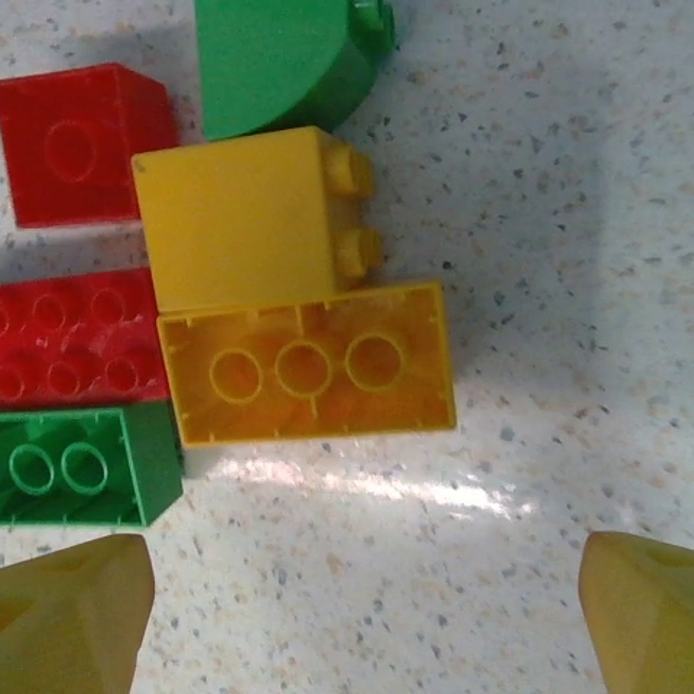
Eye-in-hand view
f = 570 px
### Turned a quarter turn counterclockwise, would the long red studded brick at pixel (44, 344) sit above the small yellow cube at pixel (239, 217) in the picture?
no

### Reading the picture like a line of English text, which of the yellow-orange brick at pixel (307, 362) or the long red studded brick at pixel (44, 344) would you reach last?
the yellow-orange brick

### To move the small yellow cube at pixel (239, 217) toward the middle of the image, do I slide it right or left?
right

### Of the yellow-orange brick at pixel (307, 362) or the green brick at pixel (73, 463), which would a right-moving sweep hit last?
the yellow-orange brick

